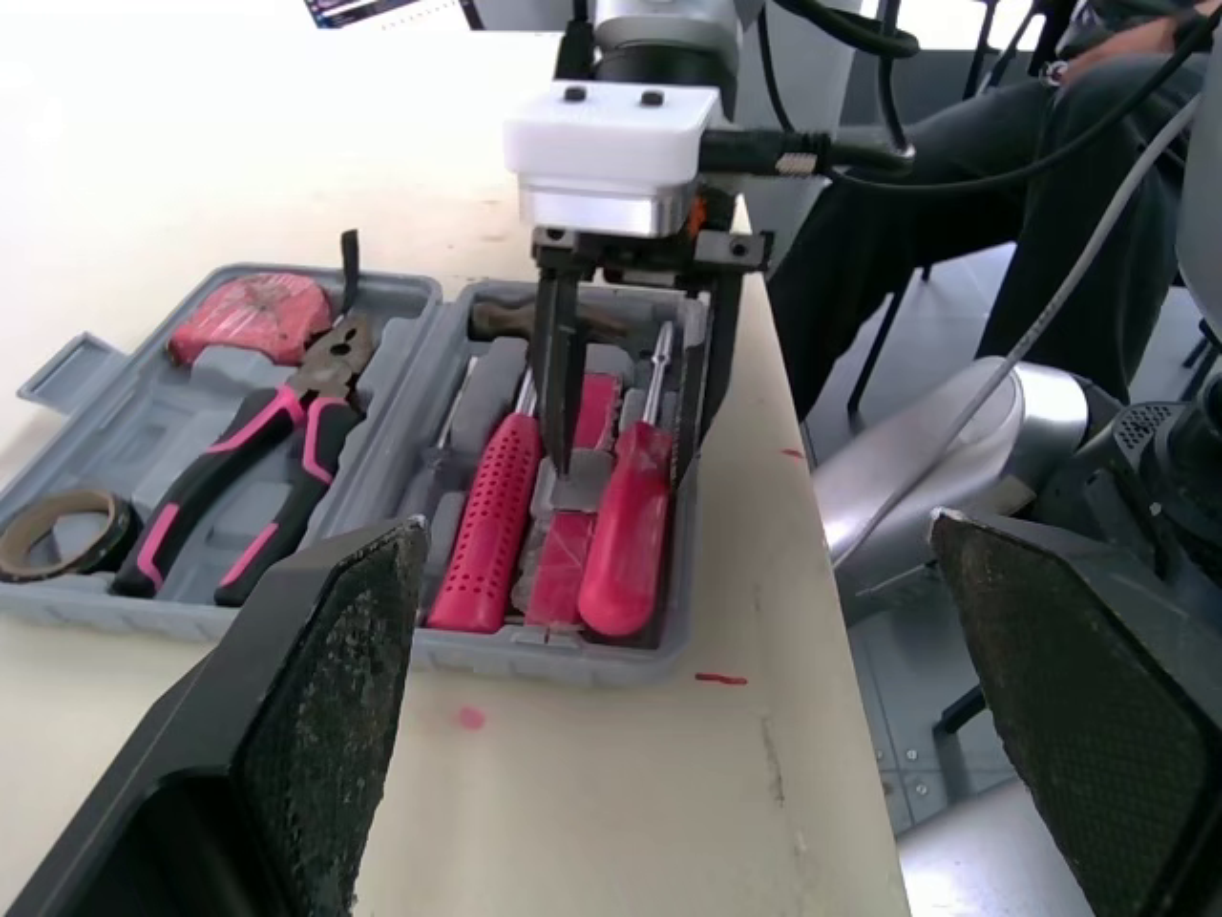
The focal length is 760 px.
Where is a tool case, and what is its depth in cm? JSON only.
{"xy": [142, 415], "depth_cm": 30.9}
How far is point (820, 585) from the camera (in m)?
0.26
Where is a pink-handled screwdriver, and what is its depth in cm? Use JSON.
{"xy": [472, 600], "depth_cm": 23.2}
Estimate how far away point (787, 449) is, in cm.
31.0
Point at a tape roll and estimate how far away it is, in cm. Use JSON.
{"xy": [35, 520], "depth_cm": 25.9}
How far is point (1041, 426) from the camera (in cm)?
37.7
